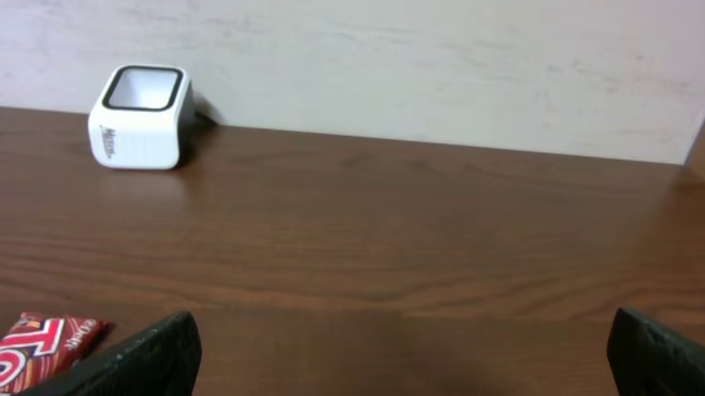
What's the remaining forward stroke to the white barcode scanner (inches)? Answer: 13.8 inches
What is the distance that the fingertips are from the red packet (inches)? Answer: 10.3 inches
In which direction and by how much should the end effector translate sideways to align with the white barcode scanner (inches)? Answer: 10.6 inches to the left
